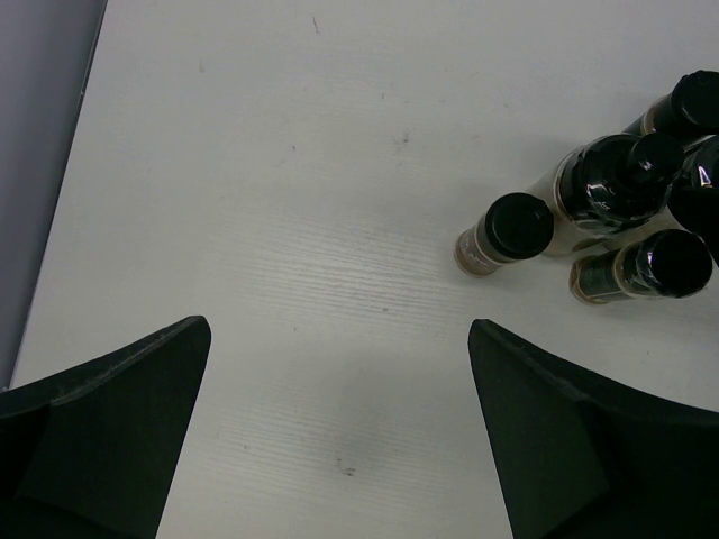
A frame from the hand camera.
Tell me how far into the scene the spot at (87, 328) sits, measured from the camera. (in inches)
14.2
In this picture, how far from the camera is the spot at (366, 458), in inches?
13.5
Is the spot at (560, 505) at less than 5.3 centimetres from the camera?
No.
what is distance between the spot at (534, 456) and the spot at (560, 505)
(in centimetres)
1.3
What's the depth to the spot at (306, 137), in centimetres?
37.6
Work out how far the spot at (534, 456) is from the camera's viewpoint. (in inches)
3.9
